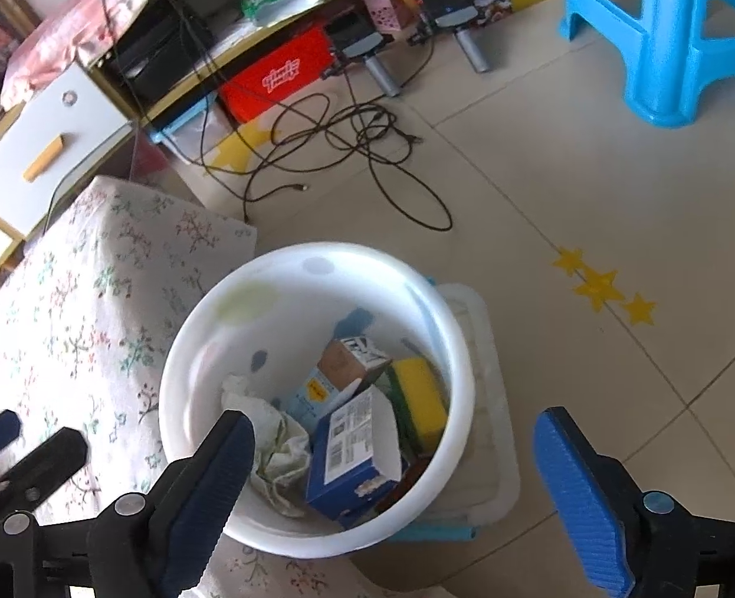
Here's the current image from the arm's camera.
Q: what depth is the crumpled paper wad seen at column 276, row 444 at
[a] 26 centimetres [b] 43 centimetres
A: [a] 26 centimetres
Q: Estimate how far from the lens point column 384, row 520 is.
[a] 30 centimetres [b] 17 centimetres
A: [b] 17 centimetres
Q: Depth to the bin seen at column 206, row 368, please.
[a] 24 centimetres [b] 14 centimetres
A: [a] 24 centimetres
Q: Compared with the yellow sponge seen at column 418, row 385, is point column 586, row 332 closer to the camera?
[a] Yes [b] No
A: [b] No
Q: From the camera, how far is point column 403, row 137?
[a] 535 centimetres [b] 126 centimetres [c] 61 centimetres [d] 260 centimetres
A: [c] 61 centimetres
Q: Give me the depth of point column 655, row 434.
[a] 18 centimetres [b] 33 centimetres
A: [b] 33 centimetres
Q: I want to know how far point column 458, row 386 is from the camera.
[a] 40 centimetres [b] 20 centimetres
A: [b] 20 centimetres
